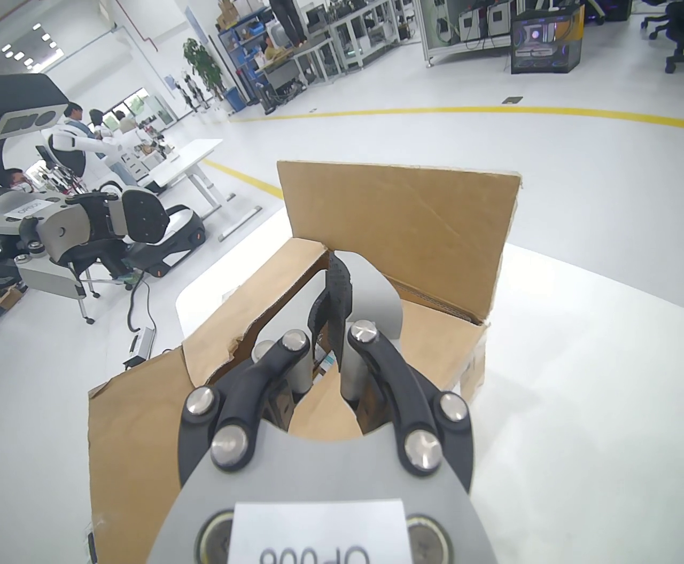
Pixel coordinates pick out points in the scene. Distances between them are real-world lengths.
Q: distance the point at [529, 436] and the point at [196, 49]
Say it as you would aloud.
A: seven hundred eighteen centimetres
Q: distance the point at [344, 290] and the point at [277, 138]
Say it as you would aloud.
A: three hundred ninety centimetres
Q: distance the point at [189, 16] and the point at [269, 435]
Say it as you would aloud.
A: seven hundred thirty-four centimetres
